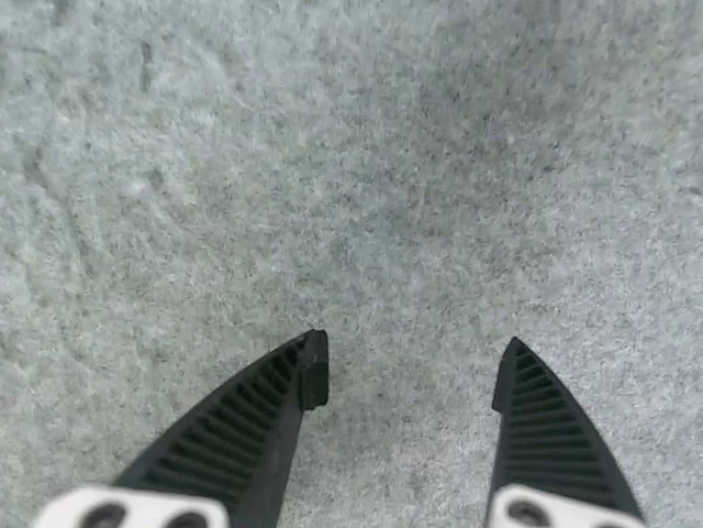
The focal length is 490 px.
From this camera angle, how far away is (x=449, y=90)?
200 millimetres

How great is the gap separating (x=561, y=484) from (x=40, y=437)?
22.7 cm

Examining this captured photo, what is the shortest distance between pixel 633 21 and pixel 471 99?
7.2 centimetres

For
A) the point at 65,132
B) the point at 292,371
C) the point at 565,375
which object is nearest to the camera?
the point at 292,371

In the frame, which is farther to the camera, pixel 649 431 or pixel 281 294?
pixel 649 431

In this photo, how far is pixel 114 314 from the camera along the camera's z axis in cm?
21.0

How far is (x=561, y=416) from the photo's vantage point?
97 millimetres

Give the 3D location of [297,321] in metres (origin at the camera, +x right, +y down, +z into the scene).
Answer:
(-0.028, 0.025, 0.217)

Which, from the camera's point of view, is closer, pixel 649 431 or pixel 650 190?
pixel 650 190

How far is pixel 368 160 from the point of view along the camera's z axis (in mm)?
204

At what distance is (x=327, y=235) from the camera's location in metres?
0.209

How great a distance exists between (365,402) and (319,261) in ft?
0.229

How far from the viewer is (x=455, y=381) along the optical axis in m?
0.229

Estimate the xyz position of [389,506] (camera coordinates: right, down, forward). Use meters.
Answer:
(0.013, 0.117, 0.241)

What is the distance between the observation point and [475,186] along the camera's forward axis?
0.210 m

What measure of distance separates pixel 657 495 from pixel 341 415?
168 millimetres

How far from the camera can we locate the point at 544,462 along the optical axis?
0.086m

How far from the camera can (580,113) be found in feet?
0.676

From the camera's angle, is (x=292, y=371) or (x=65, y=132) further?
(x=65, y=132)

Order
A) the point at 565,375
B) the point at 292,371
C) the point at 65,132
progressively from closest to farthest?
the point at 292,371 → the point at 65,132 → the point at 565,375

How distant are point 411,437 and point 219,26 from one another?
193 millimetres

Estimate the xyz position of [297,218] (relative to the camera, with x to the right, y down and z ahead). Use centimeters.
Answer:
(-2.7, -1.9, 20.7)

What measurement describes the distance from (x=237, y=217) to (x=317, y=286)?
1.75 inches
